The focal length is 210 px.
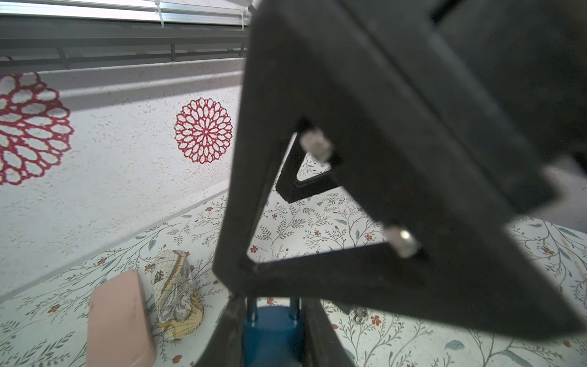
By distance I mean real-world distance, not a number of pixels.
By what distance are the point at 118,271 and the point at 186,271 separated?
16.4cm

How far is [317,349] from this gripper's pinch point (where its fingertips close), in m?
0.038

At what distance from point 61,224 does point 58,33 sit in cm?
33.9

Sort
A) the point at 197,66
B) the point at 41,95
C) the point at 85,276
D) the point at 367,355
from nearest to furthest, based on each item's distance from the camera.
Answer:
the point at 367,355, the point at 41,95, the point at 85,276, the point at 197,66

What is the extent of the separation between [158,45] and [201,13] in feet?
0.502

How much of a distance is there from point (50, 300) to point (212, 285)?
287 mm

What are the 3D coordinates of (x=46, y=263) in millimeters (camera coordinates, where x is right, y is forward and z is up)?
(-480, 427, -160)

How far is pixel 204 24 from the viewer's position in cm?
46.1

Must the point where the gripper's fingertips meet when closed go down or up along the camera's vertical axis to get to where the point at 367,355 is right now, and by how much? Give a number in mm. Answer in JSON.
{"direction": "down", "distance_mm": 163}

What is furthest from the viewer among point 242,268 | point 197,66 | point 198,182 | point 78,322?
point 198,182

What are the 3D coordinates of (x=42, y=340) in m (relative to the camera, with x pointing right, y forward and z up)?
(-0.351, 0.307, -0.225)

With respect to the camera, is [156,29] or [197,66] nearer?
[156,29]

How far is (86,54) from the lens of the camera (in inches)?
12.18

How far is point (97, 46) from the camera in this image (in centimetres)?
31.6

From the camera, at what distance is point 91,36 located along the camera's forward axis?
0.331 metres

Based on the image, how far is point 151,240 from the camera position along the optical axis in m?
0.469

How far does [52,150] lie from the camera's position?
0.388 metres

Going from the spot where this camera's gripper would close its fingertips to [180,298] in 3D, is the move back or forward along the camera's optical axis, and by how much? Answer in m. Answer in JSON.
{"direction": "forward", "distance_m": 0.218}

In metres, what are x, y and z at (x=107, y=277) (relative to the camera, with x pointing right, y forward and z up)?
(-0.324, 0.395, -0.172)

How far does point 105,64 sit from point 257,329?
1.409 feet

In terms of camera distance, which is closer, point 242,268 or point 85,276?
point 242,268

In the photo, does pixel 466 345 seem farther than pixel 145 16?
No

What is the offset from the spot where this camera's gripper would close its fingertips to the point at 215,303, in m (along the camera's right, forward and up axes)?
(-0.099, 0.245, -0.138)

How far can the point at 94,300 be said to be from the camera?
0.324 meters

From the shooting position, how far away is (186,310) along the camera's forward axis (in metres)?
0.298

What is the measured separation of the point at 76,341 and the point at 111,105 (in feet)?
1.292

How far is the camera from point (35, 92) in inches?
13.88
